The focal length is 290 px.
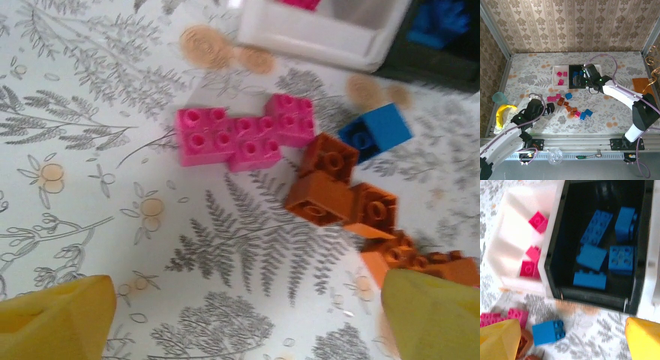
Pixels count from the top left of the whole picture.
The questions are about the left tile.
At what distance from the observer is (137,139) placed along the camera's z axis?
184 millimetres

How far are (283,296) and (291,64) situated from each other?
7.21 inches

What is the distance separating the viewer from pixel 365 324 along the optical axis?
199 millimetres

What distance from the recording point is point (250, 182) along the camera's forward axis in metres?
0.202

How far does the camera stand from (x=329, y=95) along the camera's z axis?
250 millimetres

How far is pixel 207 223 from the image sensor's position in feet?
0.603

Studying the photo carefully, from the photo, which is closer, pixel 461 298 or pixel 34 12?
pixel 461 298

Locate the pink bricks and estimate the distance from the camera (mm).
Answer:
(225, 139), 181 mm

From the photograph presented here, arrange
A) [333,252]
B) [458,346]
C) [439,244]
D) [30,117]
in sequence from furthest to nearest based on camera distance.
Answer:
[439,244] > [333,252] > [30,117] > [458,346]

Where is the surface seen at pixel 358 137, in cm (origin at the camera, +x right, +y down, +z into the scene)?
(9.1, -3.3, 22.7)

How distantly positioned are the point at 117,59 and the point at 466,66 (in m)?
0.292

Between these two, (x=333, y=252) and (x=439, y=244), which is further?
(x=439, y=244)

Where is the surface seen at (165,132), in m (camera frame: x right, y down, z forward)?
(-0.050, -0.031, 0.192)

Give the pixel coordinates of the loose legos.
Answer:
(330,187)

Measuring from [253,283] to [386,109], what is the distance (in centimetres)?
16.3

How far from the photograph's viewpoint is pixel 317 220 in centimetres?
20.5

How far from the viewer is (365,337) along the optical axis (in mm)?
197

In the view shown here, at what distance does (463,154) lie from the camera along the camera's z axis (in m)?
0.287

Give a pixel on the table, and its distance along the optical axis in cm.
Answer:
(90, 210), 16.4 cm

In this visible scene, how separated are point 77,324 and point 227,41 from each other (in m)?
0.216
